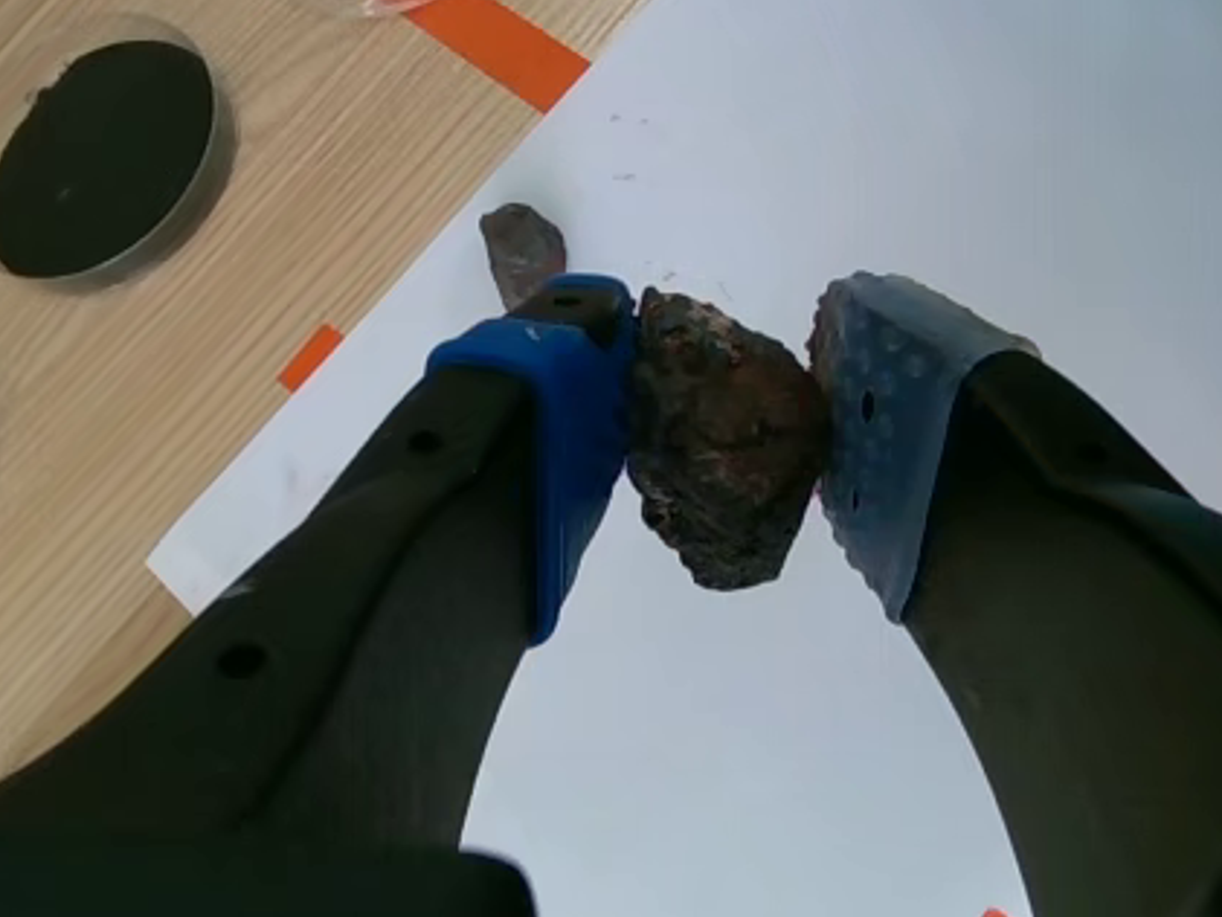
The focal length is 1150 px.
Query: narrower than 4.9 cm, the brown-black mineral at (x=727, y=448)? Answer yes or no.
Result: Yes.
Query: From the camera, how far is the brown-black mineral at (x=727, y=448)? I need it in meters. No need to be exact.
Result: It's about 0.14 m away.
